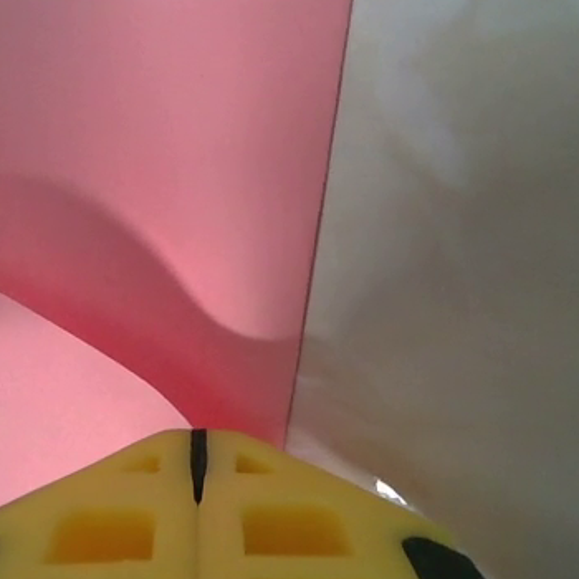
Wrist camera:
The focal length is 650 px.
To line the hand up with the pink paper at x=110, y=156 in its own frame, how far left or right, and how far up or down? To line the gripper up with the pink paper at x=110, y=156 in its own frame, it should move 1.7 centimeters to the left and 3.0 centimeters up.
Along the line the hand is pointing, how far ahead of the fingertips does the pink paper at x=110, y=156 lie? The approach depth from the fingertips to the pink paper at x=110, y=156 is about 4.7 centimeters.
